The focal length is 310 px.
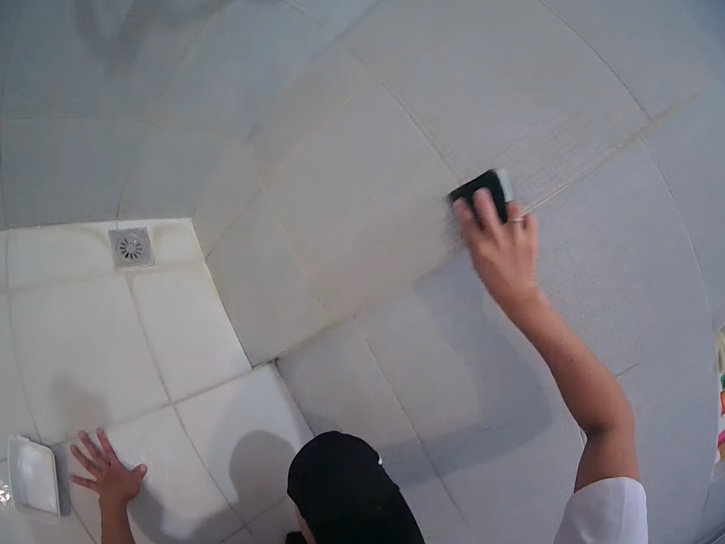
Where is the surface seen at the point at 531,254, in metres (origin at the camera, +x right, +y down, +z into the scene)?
(0.198, -0.021, 0.319)

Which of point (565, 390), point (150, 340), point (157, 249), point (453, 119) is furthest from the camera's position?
point (157, 249)

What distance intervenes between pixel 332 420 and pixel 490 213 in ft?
1.845

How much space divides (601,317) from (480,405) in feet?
0.833

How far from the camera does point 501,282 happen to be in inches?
13.07

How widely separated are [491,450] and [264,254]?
591mm

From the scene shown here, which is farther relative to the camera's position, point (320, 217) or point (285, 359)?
point (285, 359)

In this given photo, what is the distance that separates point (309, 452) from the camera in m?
0.393

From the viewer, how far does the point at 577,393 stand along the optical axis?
26.9 centimetres

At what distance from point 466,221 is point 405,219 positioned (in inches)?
4.02

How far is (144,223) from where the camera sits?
2.041ft

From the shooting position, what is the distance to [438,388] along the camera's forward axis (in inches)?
20.38

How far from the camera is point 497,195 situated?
0.343m

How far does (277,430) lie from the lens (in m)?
0.633

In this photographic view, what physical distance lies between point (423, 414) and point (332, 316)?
0.848ft

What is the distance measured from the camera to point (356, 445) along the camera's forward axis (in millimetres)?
423

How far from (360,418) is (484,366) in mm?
302

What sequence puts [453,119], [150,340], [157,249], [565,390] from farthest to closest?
[157,249], [150,340], [453,119], [565,390]

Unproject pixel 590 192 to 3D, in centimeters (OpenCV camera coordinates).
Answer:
(33.7, -11.7, 34.8)

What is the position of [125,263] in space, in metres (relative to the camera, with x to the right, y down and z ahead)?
(-0.535, -0.021, 0.542)

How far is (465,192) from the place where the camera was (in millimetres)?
373

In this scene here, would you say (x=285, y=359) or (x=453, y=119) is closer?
(x=453, y=119)

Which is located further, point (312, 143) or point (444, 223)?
point (312, 143)
